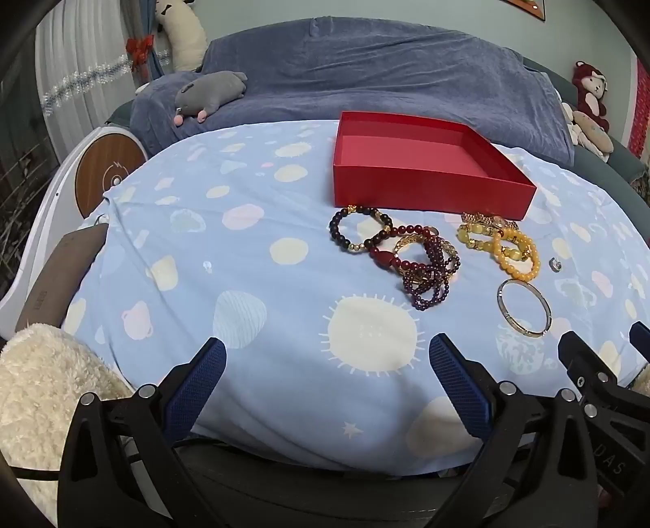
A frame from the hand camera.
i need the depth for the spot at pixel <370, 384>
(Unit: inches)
5.4
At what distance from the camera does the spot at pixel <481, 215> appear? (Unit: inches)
9.4
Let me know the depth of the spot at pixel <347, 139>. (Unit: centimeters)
39.9
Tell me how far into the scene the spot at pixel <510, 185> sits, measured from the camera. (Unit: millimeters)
209
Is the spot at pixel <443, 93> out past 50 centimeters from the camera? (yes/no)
Yes
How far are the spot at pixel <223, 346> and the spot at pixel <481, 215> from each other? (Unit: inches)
10.8
